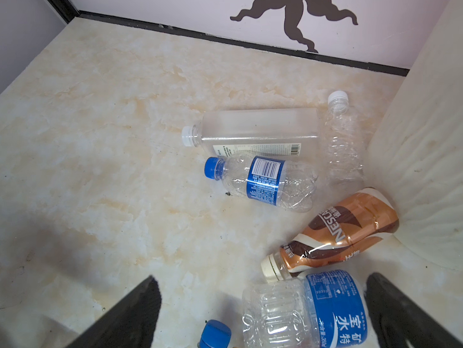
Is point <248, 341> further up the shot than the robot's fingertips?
no
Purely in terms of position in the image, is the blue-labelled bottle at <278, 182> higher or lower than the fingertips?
higher
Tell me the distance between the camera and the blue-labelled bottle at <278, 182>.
26.7cm
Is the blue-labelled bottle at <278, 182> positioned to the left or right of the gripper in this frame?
right
